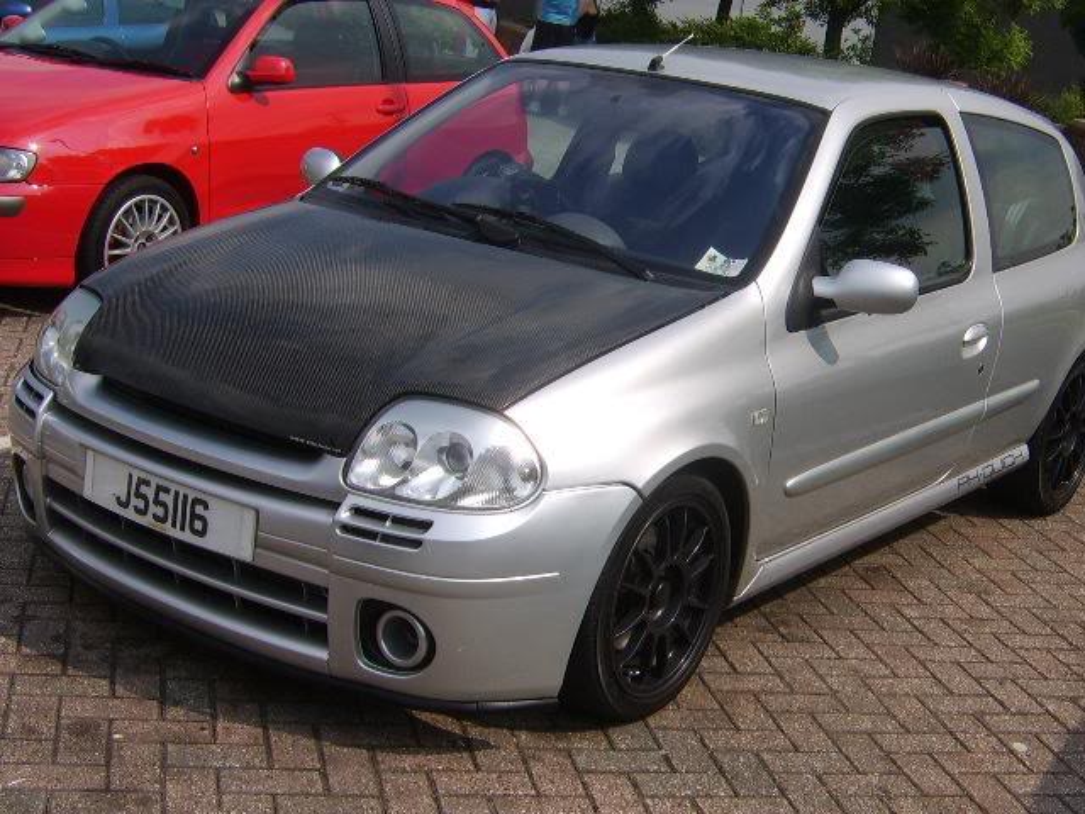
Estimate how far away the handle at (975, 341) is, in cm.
415.1
